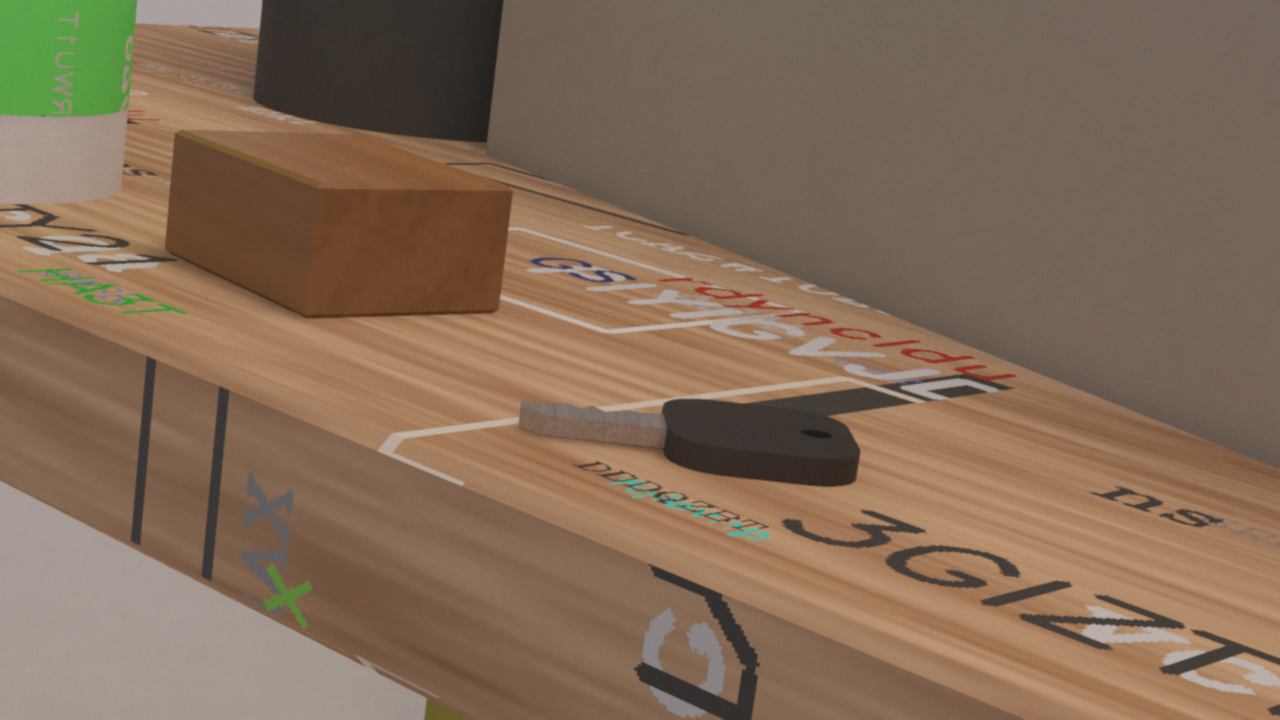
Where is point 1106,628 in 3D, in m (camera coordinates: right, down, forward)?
(0.049, 0.028, 0.240)

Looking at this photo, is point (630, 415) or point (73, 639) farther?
point (73, 639)

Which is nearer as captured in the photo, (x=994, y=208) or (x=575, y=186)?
(x=994, y=208)

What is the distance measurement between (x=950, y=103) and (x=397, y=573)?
0.488 feet

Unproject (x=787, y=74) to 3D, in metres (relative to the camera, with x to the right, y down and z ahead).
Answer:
(0.027, -0.052, 0.421)

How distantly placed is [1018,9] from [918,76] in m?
0.027

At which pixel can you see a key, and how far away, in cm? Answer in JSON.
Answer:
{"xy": [718, 438], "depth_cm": 28.2}

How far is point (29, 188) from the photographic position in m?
0.390

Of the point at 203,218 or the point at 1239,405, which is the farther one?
the point at 203,218

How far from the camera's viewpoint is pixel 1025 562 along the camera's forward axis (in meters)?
0.260

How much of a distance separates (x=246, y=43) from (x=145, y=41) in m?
0.038

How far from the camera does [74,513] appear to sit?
0.323m

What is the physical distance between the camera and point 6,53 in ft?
1.253

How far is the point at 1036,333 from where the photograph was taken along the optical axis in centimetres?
36.4

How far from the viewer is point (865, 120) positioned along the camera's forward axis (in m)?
0.401

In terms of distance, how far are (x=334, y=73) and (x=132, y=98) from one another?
4.7cm

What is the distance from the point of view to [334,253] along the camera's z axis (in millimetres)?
332

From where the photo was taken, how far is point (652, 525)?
25.5 centimetres
